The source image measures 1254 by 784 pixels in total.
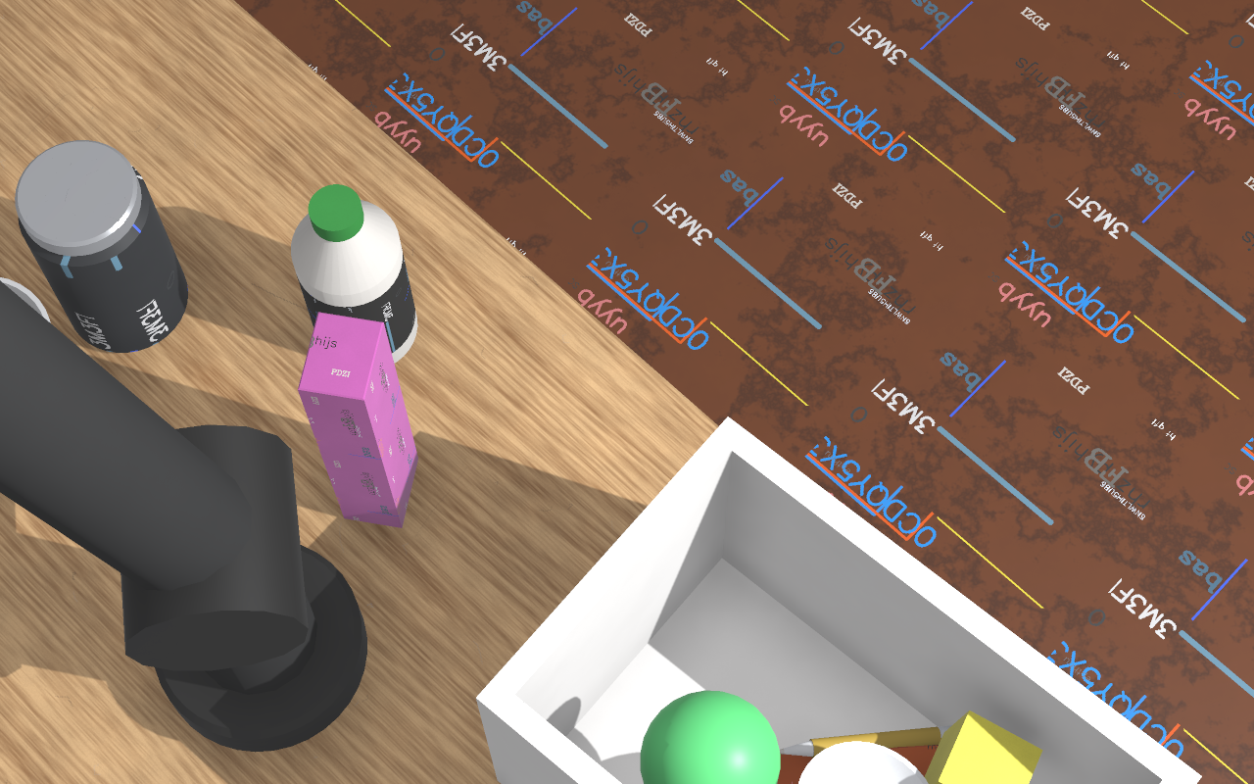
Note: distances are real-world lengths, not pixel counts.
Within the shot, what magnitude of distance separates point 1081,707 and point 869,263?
1.165m

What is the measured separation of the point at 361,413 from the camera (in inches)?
45.17

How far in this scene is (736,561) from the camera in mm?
1277

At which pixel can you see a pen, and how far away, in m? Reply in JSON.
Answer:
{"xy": [877, 739], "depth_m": 1.166}

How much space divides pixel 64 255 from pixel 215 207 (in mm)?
171

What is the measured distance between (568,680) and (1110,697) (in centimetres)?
99.2

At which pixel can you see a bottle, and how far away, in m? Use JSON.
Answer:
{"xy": [354, 265], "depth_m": 1.240}

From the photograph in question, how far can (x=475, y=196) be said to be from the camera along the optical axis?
7.367 ft

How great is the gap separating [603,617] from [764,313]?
1.076 metres

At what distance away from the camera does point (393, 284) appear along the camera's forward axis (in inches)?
50.01

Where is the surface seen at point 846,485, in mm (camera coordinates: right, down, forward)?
(214, 91, 2111)

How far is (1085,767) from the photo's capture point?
1.130 meters

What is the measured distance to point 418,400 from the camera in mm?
1339

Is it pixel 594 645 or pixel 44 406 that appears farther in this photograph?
pixel 594 645

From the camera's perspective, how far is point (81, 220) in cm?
123.0

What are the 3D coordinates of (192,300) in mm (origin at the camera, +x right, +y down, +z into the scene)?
(-274, -58, 1368)

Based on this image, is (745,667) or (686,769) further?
(745,667)

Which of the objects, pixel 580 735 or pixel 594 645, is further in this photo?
pixel 580 735

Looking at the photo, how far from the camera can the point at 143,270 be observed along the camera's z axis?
4.191 ft
